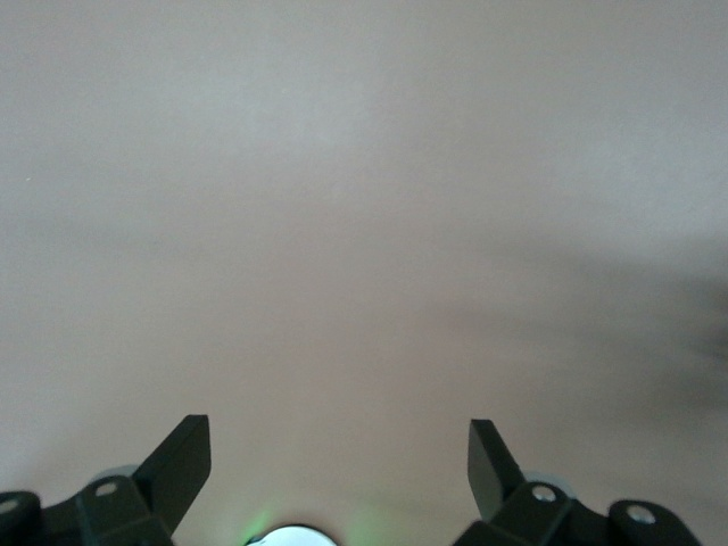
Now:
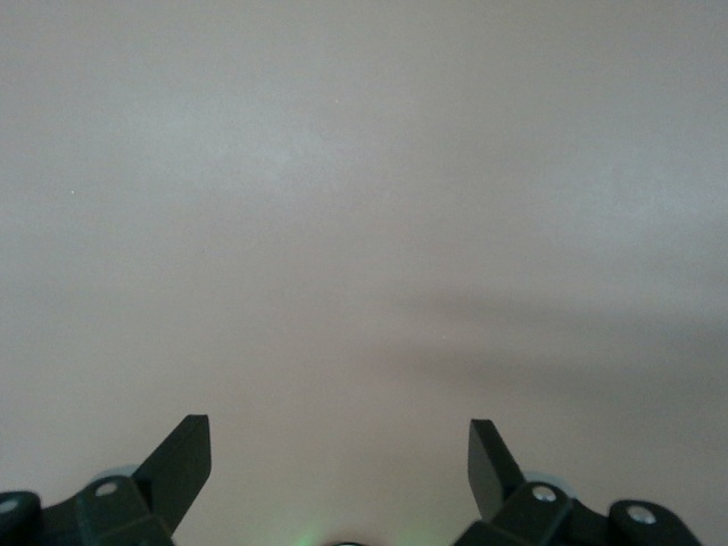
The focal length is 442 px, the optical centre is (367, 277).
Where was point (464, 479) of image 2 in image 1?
[410, 476]
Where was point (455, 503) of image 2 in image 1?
[401, 498]
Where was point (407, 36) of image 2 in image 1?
[359, 20]
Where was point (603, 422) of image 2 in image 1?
[554, 433]
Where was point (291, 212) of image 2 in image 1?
[239, 206]
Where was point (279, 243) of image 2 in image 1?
[227, 238]
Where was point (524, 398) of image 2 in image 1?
[473, 404]
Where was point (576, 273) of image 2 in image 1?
[533, 282]
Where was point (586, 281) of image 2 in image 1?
[543, 291]
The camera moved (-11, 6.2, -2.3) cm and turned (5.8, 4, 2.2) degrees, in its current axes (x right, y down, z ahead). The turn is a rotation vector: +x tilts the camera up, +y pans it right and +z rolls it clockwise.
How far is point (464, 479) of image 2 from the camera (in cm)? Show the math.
In image 1: (410, 476)
Lens distortion: small
With the camera's turn undone = (410, 476) rotated by (-5.8, -4, -2.2) degrees = (389, 530)
Parallax in x = 389 − 464 = -75 px
Pixels from centre = 389 − 367 = 22 px
Depth = (focal length × move right − pixels from centre × move ahead) / parallax = (442 × (-11) − 22 × (-2.3)) / (-75) = (-4862 − (-50.6)) / (-75) = -4811.4 / (-75) = 64.2 cm
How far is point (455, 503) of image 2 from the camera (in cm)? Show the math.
In image 1: (401, 498)
Lens distortion: small
With the camera's turn undone = (401, 498) rotated by (-5.8, -4, -2.2) degrees = (381, 555)
Parallax in x = 381 − 455 = -74 px
Pixels from centre = 381 − 367 = 14 px
Depth = (focal length × move right − pixels from centre × move ahead) / parallax = (442 × (-11) − 14 × (-2.3)) / (-74) = (-4862 − (-32.2)) / (-74) = -4829.8 / (-74) = 65.3 cm
